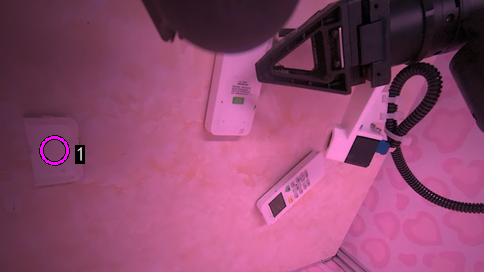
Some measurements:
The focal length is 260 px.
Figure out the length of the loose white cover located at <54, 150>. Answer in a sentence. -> The estimated length of the loose white cover located at <54, 150> is 5.8 centimeters.
